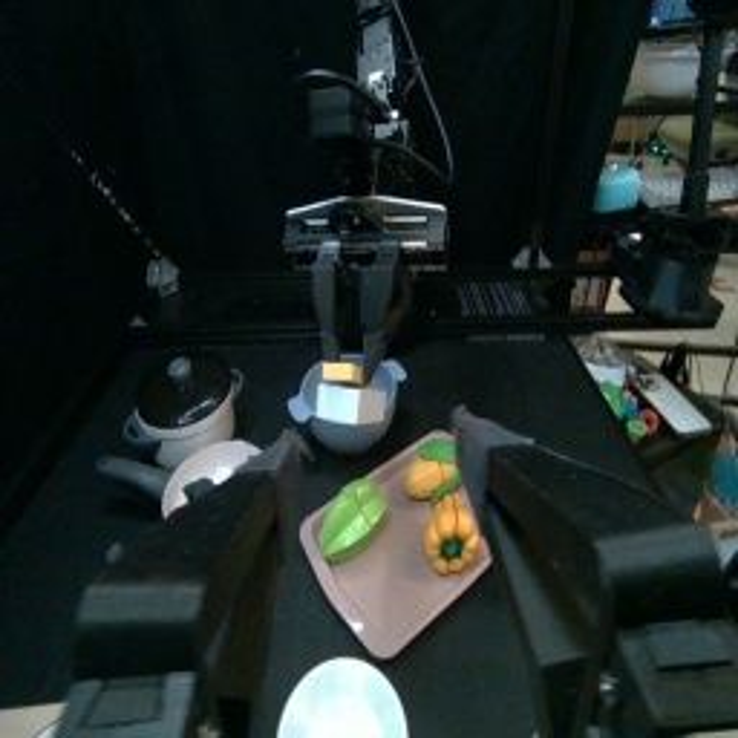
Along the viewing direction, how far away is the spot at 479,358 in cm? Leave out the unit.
69.7

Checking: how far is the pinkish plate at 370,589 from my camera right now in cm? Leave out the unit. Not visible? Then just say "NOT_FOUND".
42.5

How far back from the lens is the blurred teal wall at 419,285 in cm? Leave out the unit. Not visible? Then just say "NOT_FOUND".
NOT_FOUND

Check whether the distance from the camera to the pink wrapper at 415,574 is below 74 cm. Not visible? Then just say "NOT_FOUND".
NOT_FOUND

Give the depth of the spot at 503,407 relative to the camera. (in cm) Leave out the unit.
61.4

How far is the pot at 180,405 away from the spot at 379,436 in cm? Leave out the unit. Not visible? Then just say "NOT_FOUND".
23.4

